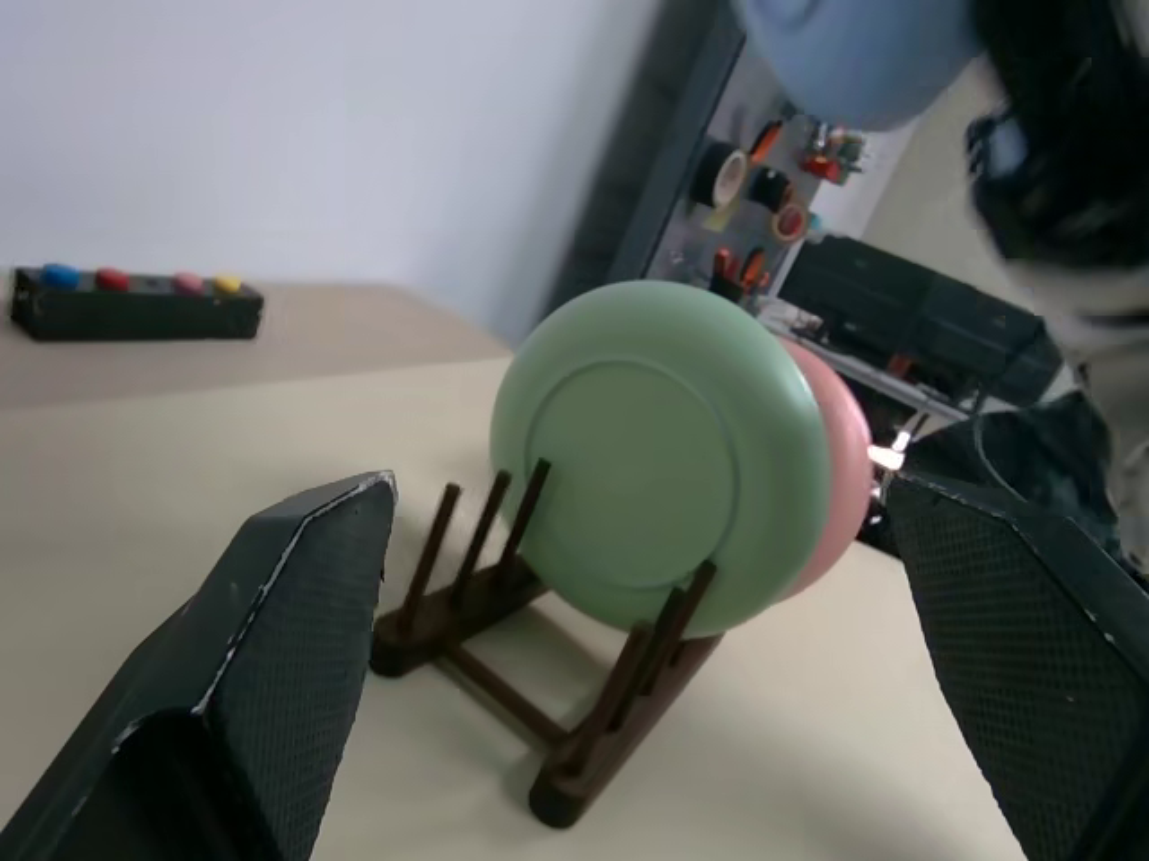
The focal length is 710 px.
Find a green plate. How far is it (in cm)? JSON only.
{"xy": [668, 411], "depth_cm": 33.1}
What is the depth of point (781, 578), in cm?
33.1
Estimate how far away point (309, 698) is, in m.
0.072
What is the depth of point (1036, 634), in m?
0.070
